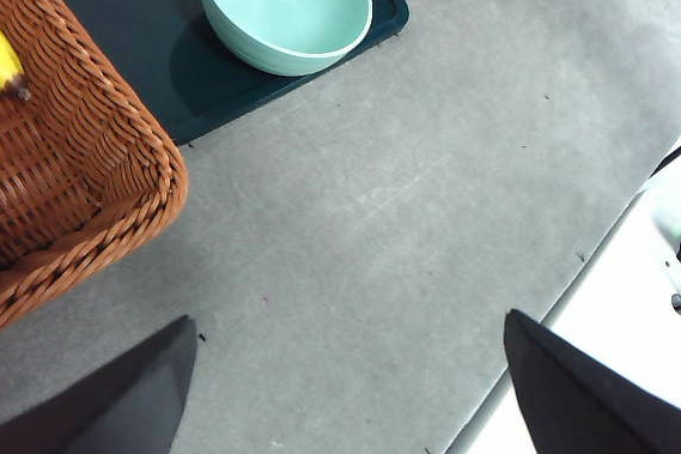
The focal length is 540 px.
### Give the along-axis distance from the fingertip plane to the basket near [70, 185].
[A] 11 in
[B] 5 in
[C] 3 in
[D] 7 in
D

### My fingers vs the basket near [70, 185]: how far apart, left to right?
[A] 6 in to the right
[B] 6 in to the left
B

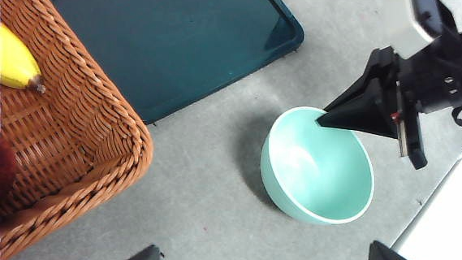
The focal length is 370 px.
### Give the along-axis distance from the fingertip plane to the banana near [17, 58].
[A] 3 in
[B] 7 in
B

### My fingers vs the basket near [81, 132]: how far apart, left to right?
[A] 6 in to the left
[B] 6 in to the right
A

